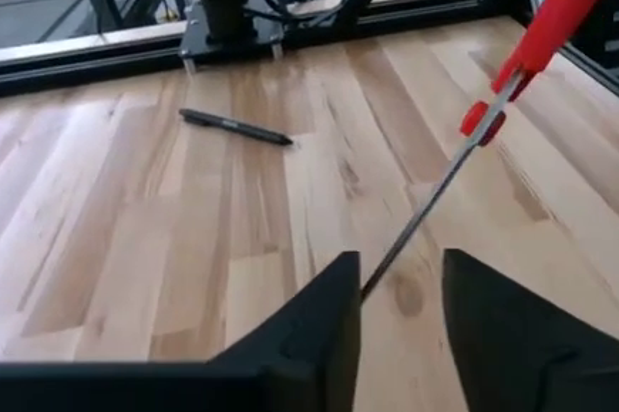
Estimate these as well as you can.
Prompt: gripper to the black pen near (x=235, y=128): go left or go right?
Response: The black pen near (x=235, y=128)? left.

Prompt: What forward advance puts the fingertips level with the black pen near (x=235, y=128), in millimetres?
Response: Looks like 340 mm.

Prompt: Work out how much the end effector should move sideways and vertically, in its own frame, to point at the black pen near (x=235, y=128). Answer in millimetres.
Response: The gripper should go 137 mm left and 38 mm down.

